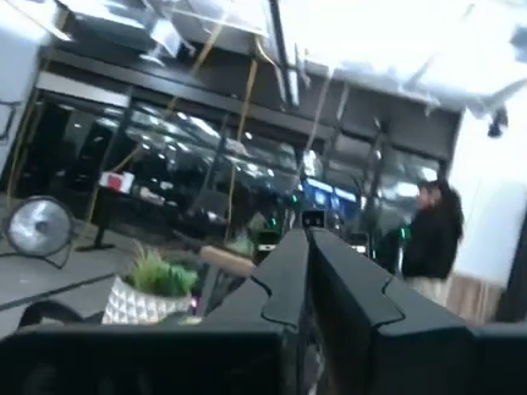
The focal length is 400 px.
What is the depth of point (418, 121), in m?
5.559
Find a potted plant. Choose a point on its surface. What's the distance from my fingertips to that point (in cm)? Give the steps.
Where the fingertips would meet: pixel (309, 248), depth: about 11.0 cm
Potted plant: pixel (152, 290), depth: about 64.2 cm
Forward = object depth - fingertip depth = 64.2 - 11.0 = 53.2 cm
Right of the fingertips: about -20.6 cm
Down from the fingertips: about 16.2 cm
Total distance = sqrt(forward^2 + right^2 + down^2) = sqrt(53.2^2 + (-20.6)^2 + 16.2^2) = 59.3 cm
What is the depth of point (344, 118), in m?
5.560
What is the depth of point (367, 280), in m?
0.073
